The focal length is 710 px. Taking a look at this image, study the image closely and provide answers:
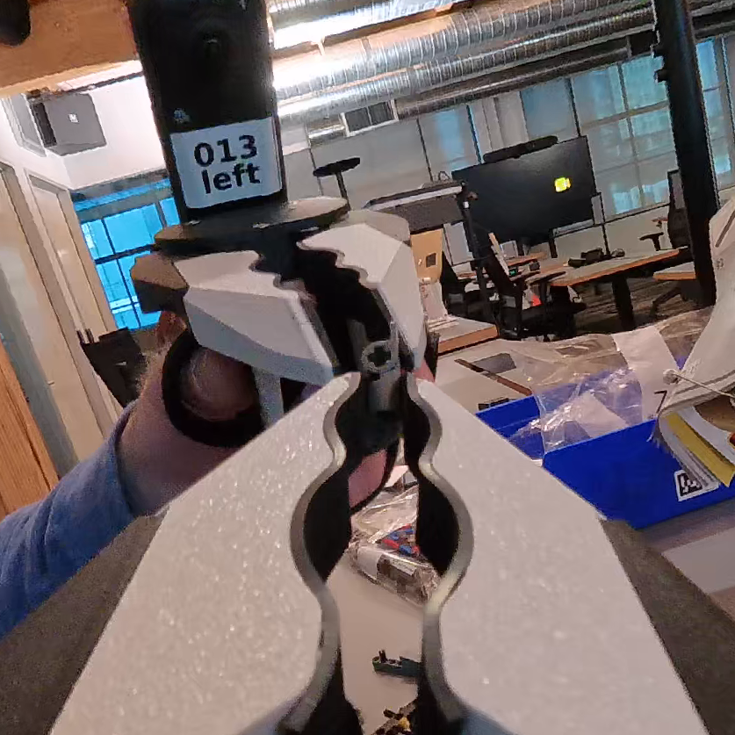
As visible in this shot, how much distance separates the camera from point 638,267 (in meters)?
4.42

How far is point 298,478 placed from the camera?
0.10m

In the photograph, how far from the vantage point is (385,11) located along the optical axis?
4.91m

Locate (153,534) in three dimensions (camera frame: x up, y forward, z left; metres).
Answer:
(-0.022, 0.090, 0.027)

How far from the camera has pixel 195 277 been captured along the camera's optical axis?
21.6 centimetres

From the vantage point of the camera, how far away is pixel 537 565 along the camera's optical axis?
0.275ft

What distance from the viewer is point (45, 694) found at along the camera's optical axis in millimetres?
68

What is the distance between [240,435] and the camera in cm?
26.1

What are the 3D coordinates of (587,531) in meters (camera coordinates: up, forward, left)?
(-0.022, 0.090, -0.029)

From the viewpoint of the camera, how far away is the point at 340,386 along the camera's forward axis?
12.5cm

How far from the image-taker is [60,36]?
517.3cm
